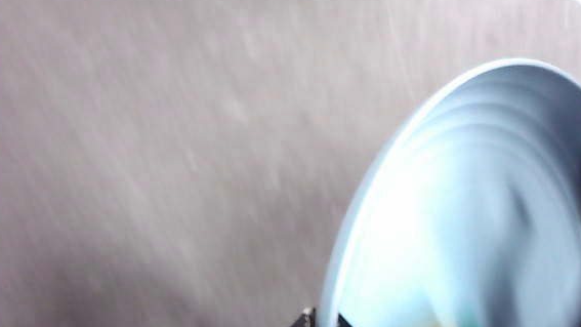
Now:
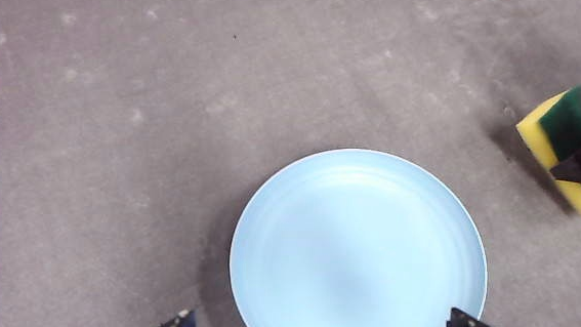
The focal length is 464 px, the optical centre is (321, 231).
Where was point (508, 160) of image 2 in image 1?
hidden
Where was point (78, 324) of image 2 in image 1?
out of view
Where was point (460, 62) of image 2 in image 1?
[275, 170]
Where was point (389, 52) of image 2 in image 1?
[192, 165]
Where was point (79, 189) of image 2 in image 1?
out of view
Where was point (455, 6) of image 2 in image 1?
[264, 108]
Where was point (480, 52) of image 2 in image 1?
[295, 158]
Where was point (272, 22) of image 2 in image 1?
[34, 135]
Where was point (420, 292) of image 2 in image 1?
out of view
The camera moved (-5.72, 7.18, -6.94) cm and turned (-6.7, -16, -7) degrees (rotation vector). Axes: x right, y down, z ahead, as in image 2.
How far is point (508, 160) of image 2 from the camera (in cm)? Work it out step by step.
In image 1: hidden, so can't triangulate
Depth by eye ≈ 43.9 cm
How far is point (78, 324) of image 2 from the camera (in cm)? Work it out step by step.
In image 1: out of view, so can't triangulate
Depth by eye ≈ 35.6 cm
